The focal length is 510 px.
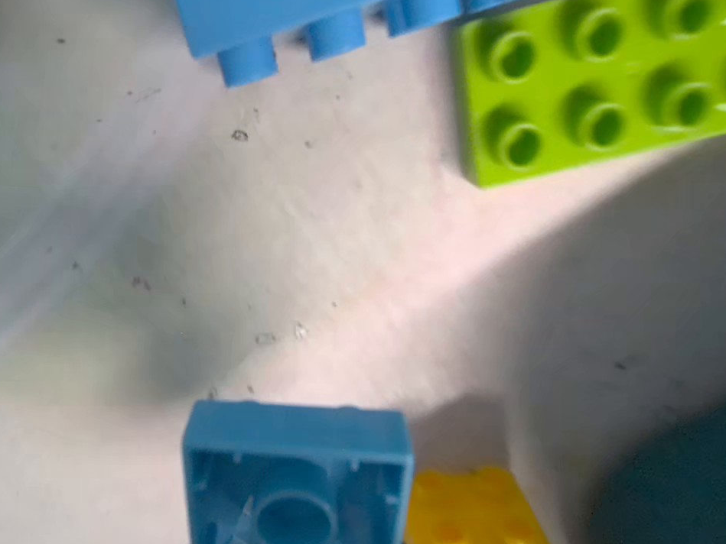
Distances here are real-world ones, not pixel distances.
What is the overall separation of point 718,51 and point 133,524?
17.2cm

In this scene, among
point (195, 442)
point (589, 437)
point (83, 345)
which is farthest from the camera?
point (589, 437)

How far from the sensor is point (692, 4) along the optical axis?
0.10m

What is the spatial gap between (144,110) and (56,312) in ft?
0.17

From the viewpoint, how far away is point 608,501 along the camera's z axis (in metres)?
0.15

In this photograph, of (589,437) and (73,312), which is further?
(589,437)

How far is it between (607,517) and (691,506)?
0.02 m

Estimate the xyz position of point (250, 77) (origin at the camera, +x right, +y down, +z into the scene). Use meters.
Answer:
(-0.019, -0.030, 0.083)

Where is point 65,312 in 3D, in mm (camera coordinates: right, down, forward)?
(-73, 9, 116)

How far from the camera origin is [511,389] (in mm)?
139

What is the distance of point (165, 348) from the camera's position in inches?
4.83

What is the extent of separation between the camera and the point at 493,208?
0.398 feet

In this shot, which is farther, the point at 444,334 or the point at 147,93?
the point at 444,334

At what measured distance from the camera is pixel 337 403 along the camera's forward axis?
0.439 ft

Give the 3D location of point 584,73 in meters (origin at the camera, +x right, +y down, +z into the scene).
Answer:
(0.041, -0.035, 0.106)

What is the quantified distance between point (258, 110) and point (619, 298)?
95mm

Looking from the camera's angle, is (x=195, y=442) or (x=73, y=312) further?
(x=73, y=312)

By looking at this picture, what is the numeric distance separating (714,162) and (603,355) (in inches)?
1.87

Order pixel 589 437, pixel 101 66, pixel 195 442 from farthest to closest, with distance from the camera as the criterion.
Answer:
pixel 589 437 > pixel 101 66 > pixel 195 442

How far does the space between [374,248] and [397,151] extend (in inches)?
0.84

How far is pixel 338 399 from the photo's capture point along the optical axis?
134 millimetres

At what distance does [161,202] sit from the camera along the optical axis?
0.11 m

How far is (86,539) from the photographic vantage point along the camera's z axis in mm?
139
